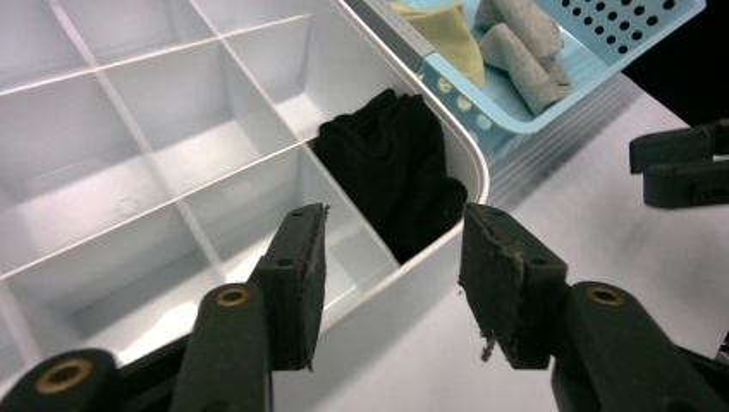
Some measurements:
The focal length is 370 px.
The spot at pixel x=109, y=302 is how far from the camera?
A. 41 cm
B. 18 cm
C. 63 cm
D. 27 cm
=> B
Distance of the spot at pixel x=446, y=381 from the lens?
A. 38 cm
B. 20 cm
=> B
the spot at pixel x=86, y=93 further than 10 cm from cam
A. No
B. Yes
=> B
Is the distance from the camera to the spot at pixel x=54, y=117 smaller than the distance from the camera to the spot at pixel x=637, y=177?
A. No
B. Yes
=> B
Estimate, in the real 3D scene, the distance from the spot at pixel x=86, y=93 to the spot at pixel x=131, y=311.
A. 11 cm
B. 7 cm
C. 5 cm
D. 4 cm
=> A
If I'm looking through this camera, how far away is the spot at pixel x=131, y=311?
A. 61 cm
B. 33 cm
C. 10 cm
D. 18 cm
=> D
How far is the spot at pixel x=361, y=345 from where the picture was taken?
A. 14 cm
B. 28 cm
C. 20 cm
D. 39 cm
=> C
